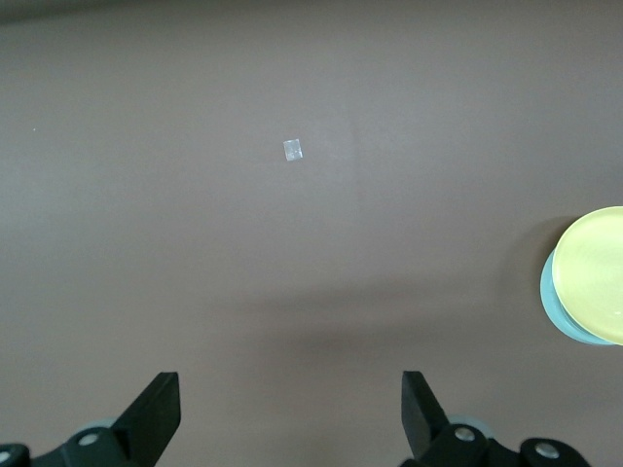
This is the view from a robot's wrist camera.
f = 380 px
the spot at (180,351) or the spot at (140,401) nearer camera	spot at (140,401)
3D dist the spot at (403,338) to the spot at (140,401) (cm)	50.0
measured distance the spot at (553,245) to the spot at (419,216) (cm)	20.0
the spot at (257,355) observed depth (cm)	59.7
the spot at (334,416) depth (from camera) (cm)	59.7
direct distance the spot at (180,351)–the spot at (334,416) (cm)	26.8
